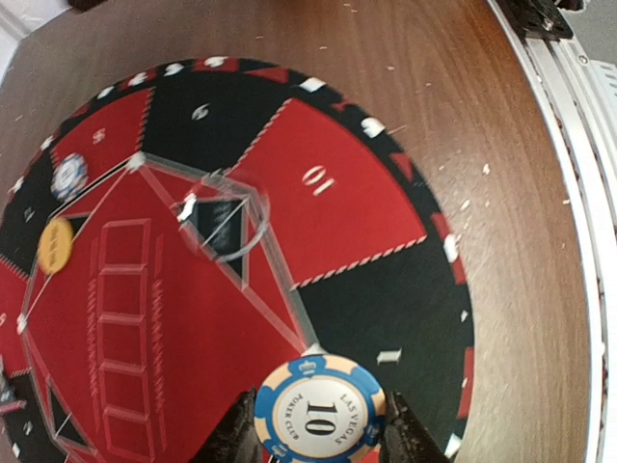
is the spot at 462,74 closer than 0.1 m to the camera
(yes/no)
no

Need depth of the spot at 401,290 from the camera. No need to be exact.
0.19 m

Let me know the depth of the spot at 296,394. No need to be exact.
0.09 m

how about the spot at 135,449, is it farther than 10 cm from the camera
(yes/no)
yes

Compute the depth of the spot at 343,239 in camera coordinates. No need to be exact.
0.20 m

